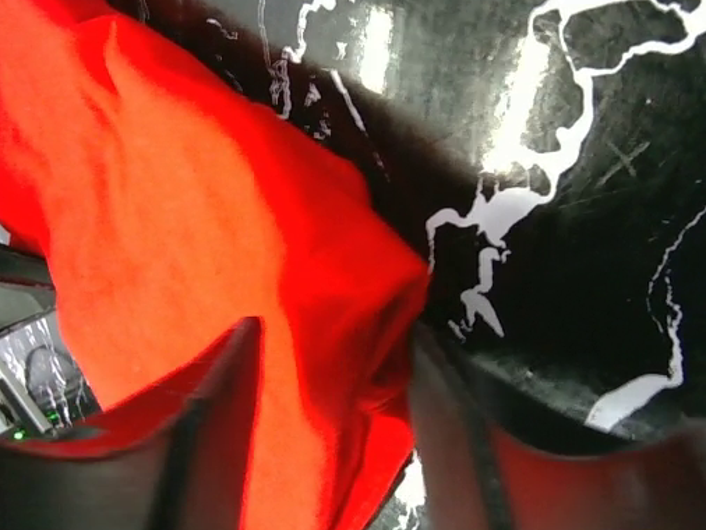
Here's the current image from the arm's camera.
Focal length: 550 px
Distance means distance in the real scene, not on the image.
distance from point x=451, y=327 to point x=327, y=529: 9cm
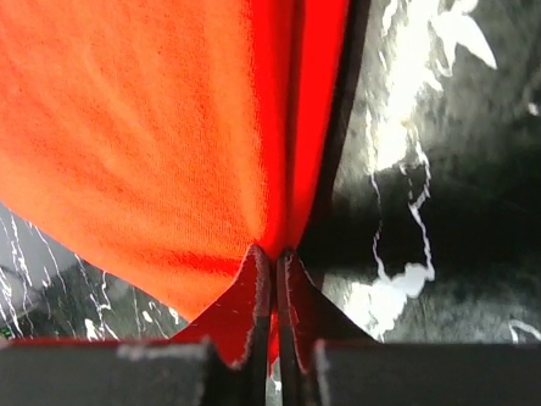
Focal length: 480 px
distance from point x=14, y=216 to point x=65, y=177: 16cm
